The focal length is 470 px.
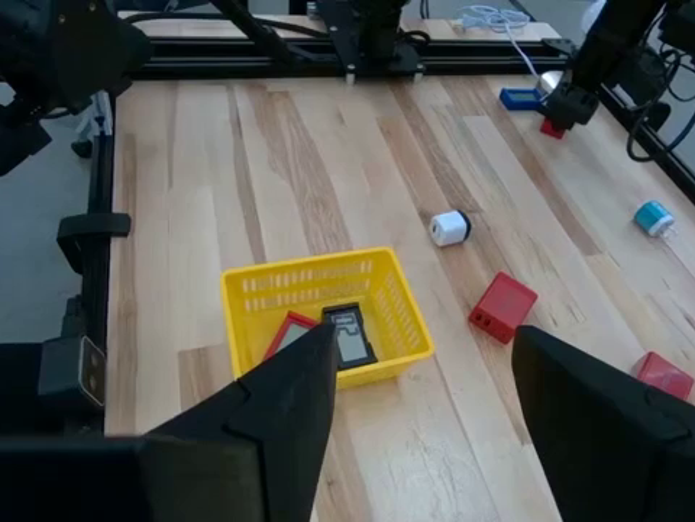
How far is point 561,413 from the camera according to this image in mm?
80

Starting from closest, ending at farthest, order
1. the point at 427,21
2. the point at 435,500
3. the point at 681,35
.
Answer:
the point at 435,500
the point at 681,35
the point at 427,21

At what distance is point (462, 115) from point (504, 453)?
479 millimetres

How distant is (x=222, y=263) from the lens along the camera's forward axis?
468 mm

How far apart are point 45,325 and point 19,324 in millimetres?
68

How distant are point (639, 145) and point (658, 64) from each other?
0.596 feet

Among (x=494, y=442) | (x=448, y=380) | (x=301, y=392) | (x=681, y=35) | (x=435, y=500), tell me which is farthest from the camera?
(x=681, y=35)

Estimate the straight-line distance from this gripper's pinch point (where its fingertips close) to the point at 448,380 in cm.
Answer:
32.6

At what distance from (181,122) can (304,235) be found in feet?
0.761

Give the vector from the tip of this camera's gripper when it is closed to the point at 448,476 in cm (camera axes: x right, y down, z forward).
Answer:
(6.1, 15.1, 25.5)

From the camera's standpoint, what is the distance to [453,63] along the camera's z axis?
738 millimetres

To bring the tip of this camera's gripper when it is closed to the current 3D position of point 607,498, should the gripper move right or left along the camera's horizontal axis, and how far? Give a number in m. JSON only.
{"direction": "right", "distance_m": 0.019}

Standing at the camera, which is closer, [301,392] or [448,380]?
[301,392]

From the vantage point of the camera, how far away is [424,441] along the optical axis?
14.88 inches

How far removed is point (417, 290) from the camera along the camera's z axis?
473 millimetres

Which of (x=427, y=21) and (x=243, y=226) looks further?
(x=427, y=21)

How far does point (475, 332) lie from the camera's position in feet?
1.470

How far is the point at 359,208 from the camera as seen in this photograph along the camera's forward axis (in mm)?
535

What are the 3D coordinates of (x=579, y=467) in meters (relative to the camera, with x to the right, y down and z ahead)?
(0.038, 0.034, 0.074)

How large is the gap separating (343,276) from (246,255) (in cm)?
10.9

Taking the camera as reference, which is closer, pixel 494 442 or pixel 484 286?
pixel 494 442

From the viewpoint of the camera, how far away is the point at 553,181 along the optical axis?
23.85 inches

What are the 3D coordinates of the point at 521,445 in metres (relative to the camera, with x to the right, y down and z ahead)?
(0.148, 0.156, 0.384)

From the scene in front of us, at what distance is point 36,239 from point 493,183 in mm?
1519

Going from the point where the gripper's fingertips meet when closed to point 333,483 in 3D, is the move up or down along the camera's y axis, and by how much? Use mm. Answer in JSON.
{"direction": "down", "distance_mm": 148}

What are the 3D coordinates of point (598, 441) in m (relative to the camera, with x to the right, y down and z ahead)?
(0.038, 0.028, 0.068)

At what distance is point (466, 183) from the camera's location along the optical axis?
0.583 metres
